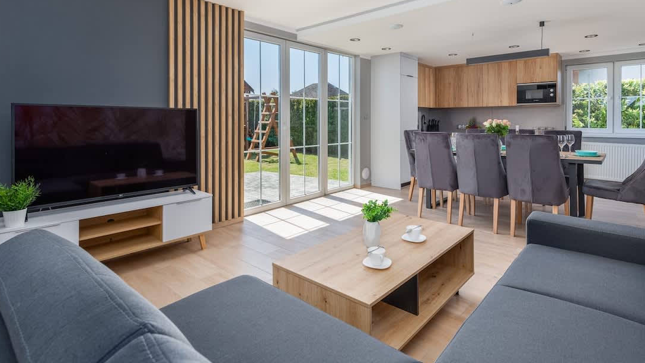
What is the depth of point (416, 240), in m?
2.236
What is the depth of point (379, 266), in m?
1.865
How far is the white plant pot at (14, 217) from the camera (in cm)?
226.8
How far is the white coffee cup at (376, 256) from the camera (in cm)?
187.0
